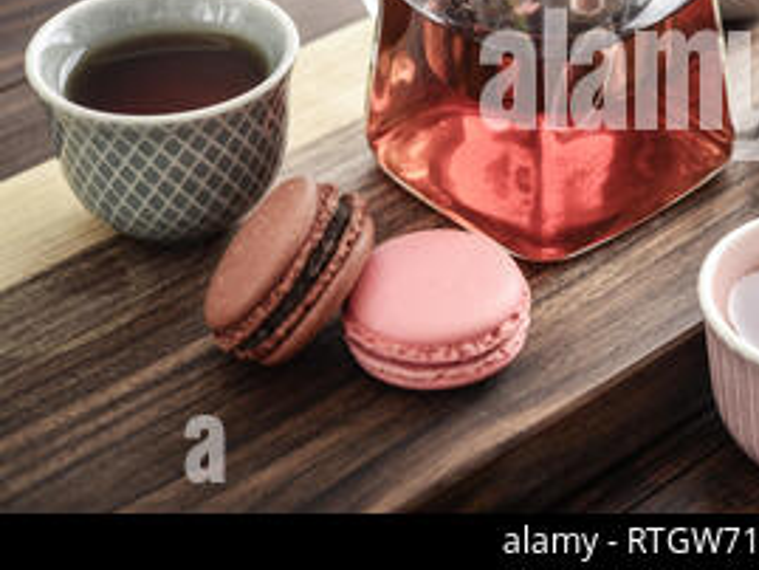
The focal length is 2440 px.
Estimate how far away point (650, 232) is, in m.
0.65
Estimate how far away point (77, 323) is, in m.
0.62
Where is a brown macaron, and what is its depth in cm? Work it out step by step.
Position in the image: (289, 272)
Opposite edges: (227, 351), (345, 196)
Apparent size = sqrt((345 - 227)^2 + (351 - 196)^2) = 195 px
Actual size ≈ 4.7 cm
Depth = focal length * actual size / apparent size = 2440 * 4.7 / 195 = 58.8 cm
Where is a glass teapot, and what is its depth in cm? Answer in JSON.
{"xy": [537, 4], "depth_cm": 61.1}
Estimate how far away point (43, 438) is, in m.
0.59
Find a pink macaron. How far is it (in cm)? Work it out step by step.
Position in the image: (438, 311)
Opposite edges: (345, 331), (529, 292)
Apparent size = sqrt((529 - 345)^2 + (331 - 292)^2) = 188 px
Actual size ≈ 4.6 cm
Depth = focal length * actual size / apparent size = 2440 * 4.6 / 188 = 59.7 cm
